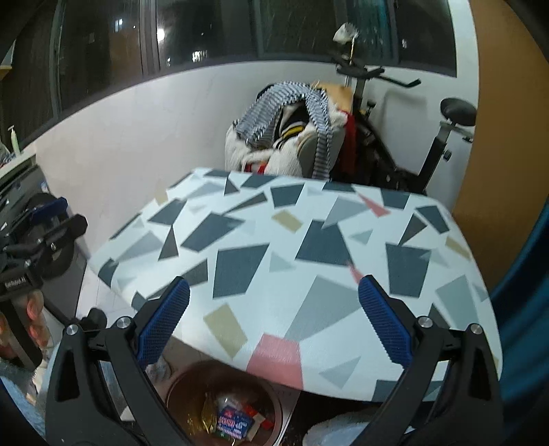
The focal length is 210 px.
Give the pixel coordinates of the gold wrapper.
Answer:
(206, 417)

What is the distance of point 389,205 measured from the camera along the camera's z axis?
21.39 inches

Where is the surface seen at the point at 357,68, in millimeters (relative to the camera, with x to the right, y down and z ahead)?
(486, -884, 931)

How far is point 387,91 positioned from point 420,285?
52.60 inches

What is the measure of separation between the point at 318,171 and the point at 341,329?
2.331 feet

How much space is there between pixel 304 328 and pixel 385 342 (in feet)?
0.793

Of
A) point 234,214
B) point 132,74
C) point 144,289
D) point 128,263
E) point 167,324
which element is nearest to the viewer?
point 167,324

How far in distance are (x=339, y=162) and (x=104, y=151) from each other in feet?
4.461

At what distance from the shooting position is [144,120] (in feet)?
3.107

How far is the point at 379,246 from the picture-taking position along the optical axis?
415 millimetres

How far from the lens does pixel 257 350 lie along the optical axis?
264 mm

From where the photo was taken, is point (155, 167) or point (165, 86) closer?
point (165, 86)

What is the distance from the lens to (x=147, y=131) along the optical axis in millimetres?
988

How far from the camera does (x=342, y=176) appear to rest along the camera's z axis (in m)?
1.094

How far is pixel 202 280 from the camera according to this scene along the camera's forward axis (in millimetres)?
380

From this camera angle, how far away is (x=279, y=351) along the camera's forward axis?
262 mm

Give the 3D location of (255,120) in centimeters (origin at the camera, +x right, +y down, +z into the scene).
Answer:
(-10.0, -51.5, 101.3)

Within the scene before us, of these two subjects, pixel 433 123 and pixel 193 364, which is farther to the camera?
pixel 433 123
